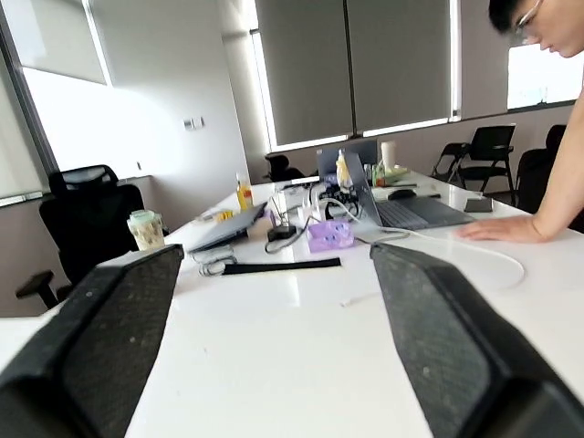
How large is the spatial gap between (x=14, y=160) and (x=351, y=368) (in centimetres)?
200.2

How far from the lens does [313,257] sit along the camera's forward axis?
686 mm

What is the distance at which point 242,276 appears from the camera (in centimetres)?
65.2

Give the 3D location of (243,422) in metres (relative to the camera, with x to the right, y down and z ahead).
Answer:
(-0.045, 0.204, 0.302)

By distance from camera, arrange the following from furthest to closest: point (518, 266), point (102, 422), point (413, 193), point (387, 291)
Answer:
point (413, 193) > point (518, 266) > point (387, 291) > point (102, 422)

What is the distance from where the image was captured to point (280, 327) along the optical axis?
0.451 meters

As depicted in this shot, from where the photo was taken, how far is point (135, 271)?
0.074 metres

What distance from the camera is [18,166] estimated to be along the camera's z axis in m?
1.502

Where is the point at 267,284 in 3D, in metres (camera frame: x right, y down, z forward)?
(-0.037, 0.106, 0.597)

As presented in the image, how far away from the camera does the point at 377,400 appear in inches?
11.86

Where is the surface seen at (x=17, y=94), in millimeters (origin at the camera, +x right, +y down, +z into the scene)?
(-1506, -795, 1527)

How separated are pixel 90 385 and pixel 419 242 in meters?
0.719

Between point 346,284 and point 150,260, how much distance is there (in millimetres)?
498

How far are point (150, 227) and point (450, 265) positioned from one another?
0.832 meters

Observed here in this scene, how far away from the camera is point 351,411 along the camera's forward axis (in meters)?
0.294

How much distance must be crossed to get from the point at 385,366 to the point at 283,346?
0.466 ft

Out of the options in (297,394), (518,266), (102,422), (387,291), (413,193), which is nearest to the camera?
(102,422)

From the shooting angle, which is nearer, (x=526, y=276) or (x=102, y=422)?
(x=102, y=422)

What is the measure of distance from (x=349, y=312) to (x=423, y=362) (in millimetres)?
405

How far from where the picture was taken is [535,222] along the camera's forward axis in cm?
58.1

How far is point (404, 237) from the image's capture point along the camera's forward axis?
2.346 feet

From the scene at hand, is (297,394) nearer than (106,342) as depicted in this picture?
No

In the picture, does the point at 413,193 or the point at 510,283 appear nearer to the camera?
the point at 510,283
